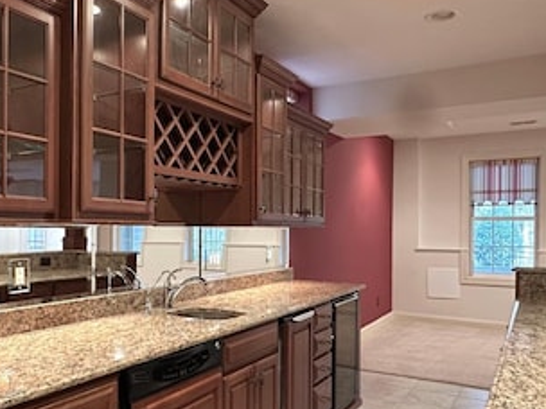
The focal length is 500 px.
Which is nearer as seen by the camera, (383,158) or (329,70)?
(329,70)

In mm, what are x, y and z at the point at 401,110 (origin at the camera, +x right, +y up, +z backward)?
(1125, 843, -4835)

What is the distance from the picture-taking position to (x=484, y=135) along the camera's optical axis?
7.49 meters

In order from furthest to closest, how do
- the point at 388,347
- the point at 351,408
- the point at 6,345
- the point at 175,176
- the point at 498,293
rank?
the point at 498,293 > the point at 388,347 > the point at 351,408 > the point at 175,176 > the point at 6,345

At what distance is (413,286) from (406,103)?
3790 millimetres

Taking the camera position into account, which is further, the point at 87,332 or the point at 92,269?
the point at 92,269

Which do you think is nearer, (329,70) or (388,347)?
(329,70)

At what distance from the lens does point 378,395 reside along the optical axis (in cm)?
428

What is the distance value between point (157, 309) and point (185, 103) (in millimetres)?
1132

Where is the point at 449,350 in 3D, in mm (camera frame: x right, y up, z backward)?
(1956, -1684, -5938)

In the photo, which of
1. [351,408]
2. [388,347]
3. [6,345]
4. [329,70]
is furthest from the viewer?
[388,347]

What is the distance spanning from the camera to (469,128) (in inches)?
275

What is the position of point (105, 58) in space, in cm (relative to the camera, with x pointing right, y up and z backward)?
(-72, 61, -207)

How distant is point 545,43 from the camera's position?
4.17m

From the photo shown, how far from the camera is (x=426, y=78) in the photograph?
4737 mm

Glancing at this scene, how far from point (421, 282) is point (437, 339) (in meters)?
1.35

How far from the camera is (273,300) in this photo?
3194 mm

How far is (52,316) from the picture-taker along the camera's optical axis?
6.79 ft

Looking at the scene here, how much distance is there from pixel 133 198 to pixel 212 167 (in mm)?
818

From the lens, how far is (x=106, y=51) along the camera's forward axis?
208 cm

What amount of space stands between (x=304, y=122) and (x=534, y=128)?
4486 millimetres

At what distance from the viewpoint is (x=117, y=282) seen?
2.54 meters

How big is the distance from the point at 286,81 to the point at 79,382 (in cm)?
261
